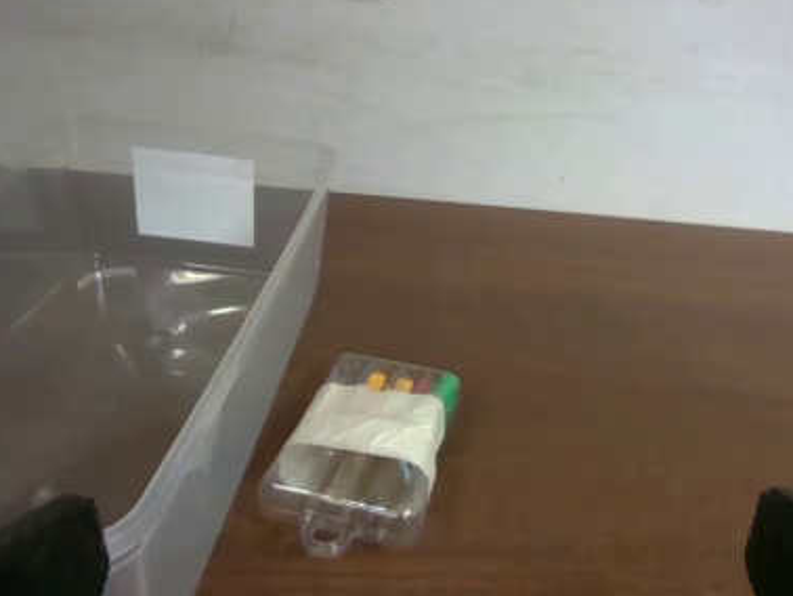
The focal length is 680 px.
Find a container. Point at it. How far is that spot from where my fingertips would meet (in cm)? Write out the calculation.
Where the fingertips would meet: pixel (426, 528), depth ~ 9.5 cm
Container: pixel (349, 481), depth ~ 31.9 cm
Ahead = object depth - fingertip depth = 31.9 - 9.5 = 22.4 cm
Right of the fingertips ~ -3.8 cm
Down from the fingertips ~ 5.7 cm
Total distance = sqrt(ahead**2 + right**2 + down**2) = sqrt(22.4**2 + (-3.8)**2 + 5.7**2) = 23.4 cm
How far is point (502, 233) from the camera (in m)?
0.587
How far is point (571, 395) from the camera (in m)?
0.404
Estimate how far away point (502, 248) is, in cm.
56.3
